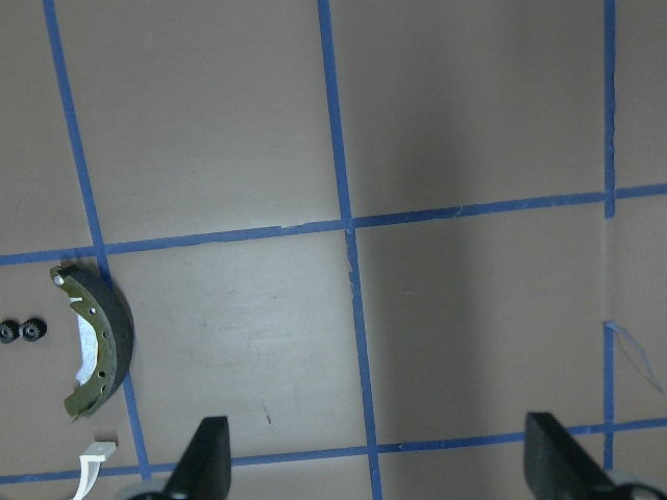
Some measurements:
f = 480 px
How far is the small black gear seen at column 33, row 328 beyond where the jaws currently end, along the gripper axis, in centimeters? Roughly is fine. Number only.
31
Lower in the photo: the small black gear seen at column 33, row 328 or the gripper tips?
the gripper tips
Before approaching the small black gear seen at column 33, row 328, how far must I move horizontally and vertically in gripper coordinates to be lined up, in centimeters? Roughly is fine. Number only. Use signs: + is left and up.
(31, -5)
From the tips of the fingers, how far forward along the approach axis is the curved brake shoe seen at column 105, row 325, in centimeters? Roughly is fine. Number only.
29
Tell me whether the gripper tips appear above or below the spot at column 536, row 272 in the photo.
below
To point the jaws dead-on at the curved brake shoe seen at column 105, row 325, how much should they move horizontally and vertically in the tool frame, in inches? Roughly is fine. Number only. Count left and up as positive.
(9, -2)
